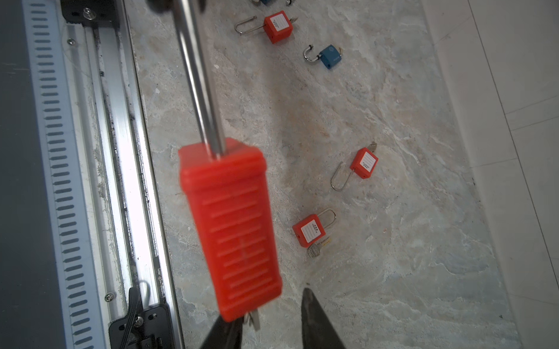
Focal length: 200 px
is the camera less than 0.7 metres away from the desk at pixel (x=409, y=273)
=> Yes
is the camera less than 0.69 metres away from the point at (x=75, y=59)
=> Yes
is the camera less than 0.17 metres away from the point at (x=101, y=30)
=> No
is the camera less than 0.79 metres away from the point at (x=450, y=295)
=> Yes
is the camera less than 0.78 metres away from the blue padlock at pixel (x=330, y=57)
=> Yes
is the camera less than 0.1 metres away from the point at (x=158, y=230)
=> No
